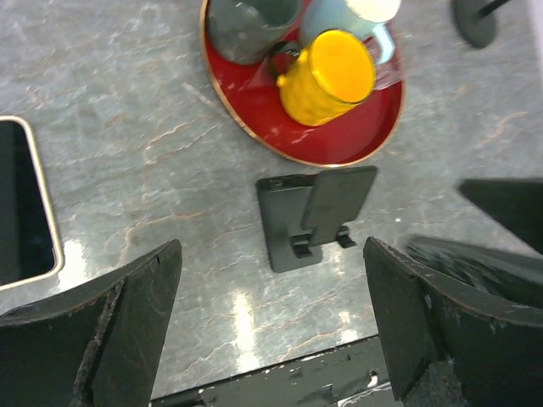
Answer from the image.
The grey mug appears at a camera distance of 0.334 metres.
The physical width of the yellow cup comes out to 0.115 metres.
